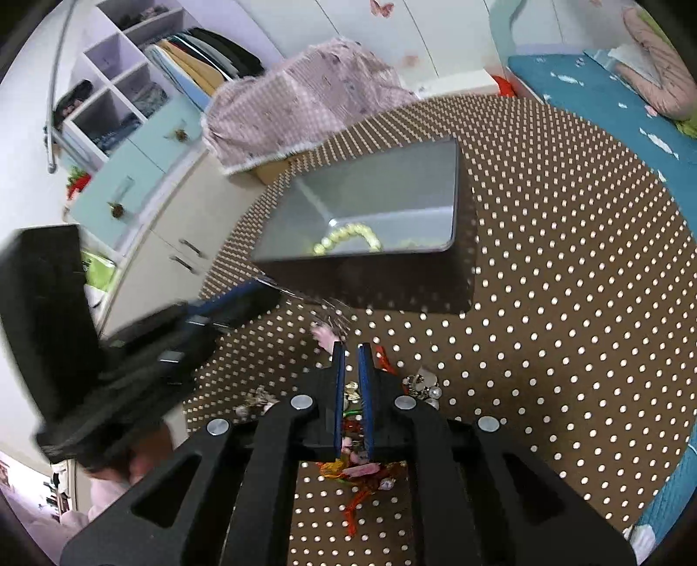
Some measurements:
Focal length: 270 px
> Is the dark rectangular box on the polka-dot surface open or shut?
Open
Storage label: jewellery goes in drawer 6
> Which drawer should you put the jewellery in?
Drawer 6
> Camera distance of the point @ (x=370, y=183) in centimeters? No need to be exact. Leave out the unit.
20
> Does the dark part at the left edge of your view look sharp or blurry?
It looks blurry, while the polka-dot surface is much sharper.
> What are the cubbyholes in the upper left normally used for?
Storing folded clothes
